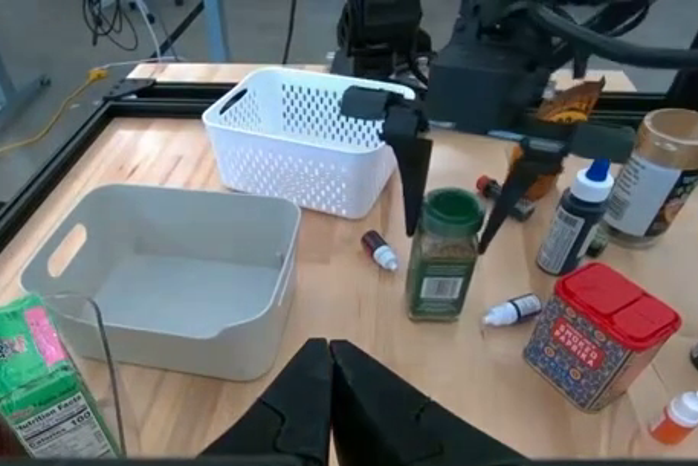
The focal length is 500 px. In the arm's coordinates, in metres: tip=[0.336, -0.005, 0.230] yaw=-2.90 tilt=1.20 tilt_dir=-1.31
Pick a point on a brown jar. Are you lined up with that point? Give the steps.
Brown jar: pixel (663, 168)
Going straight down, the gripper lands: below the image
Offset right in the image ≈ 0.294 m
Offset up in the image ≈ 0.295 m
Image right, in the arm's axes = (cos(yaw), sin(yaw)) = (cos(-2.90), sin(-2.90)) = (-0.971, -0.239)
Image up, in the arm's axes = (-sin(yaw), cos(yaw)) = (0.239, -0.971)
Move = offset right × image right + offset up × image up = 0.294 × (-0.971, -0.239) + 0.295 × (0.239, -0.971) = (-0.215, -0.357) m
New position = tip + move = (0.336, -0.005) + (-0.215, -0.357) = (0.121, -0.362) m
Length of the move = √((-0.215)² + (-0.357)²) = 0.417 m
Lined up (within 0.02 m)? 0.417 ≥ 0.02, so no
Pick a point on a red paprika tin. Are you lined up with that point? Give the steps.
Red paprika tin: pixel (599, 332)
Going straight down, the gripper lands: below the image
Offset right in the image ≈ 0.182 m
Offset up in the image ≈ 0.144 m
Image right, in the arm's axes = (cos(yaw), sin(yaw)) = (cos(-2.90), sin(-2.90)) = (-0.971, -0.239)
Image up, in the arm's axes = (-sin(yaw), cos(yaw)) = (0.239, -0.971)
Move = offset right × image right + offset up × image up = 0.182 × (-0.971, -0.239) + 0.144 × (0.239, -0.971) = (-0.142, -0.183) m
New position = tip + move = (0.336, -0.005) + (-0.142, -0.183) = (0.194, -0.188) m
Length of the move = √((-0.142)² + (-0.183)²) = 0.232 m
Lined up (within 0.02 m)? 0.232 ≥ 0.02, so no
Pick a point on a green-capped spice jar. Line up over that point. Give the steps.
Green-capped spice jar: pixel (443, 262)
Going straight down, the gripper lands: below the image
Offset right in the image ≈ 0.098 m
Offset up in the image ≈ 0.212 m
Image right, in the arm's axes = (cos(yaw), sin(yaw)) = (cos(-2.90), sin(-2.90)) = (-0.971, -0.239)
Image up, in the arm's axes = (-sin(yaw), cos(yaw)) = (0.239, -0.971)
Move = offset right × image right + offset up × image up = 0.098 × (-0.971, -0.239) + 0.212 × (0.239, -0.971) = (-0.044, -0.229) m
New position = tip + move = (0.336, -0.005) + (-0.044, -0.229) = (0.292, -0.234) m
Length of the move = √((-0.044)² + (-0.229)²) = 0.233 m
Lined up before the move (within 0.02 m)? 0.233 ≥ 0.02, so no
